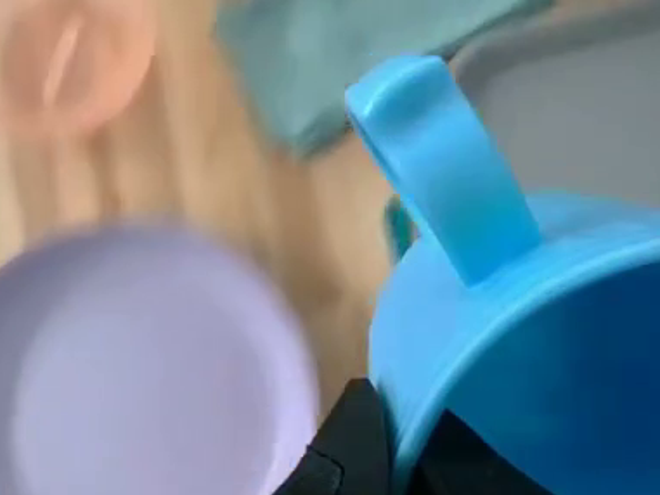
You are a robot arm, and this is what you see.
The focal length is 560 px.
Prompt: Tell me the width of the object seen at (442, 160) in the real world. Measure in inches.
Response: 0.6

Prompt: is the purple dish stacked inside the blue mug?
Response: No, it's on the table.

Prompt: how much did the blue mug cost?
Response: Can't tell the mug's price from a photo.

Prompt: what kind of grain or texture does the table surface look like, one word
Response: Wood

